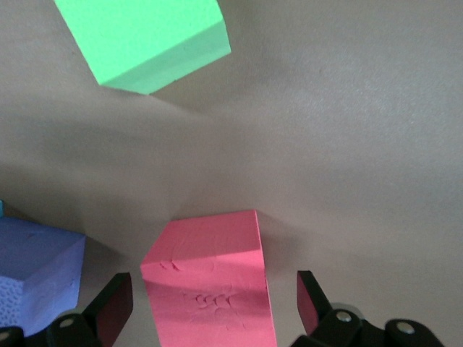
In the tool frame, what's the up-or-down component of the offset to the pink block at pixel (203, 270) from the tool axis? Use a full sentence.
In the gripper frame, the vertical correction needed to align with the pink block at pixel (203, 270) is 1.5 centimetres up.
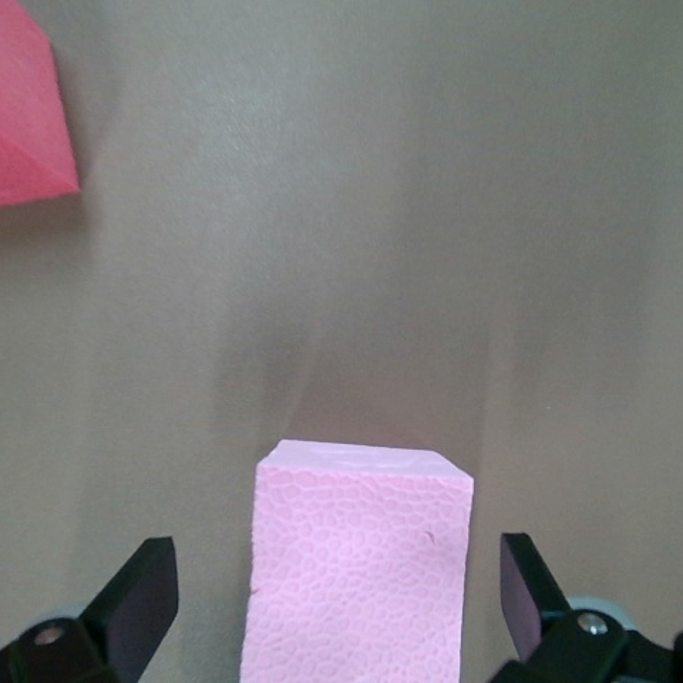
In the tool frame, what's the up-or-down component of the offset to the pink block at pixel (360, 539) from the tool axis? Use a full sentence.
In the gripper frame, the vertical correction needed to align with the pink block at pixel (360, 539) is 0.8 centimetres up.
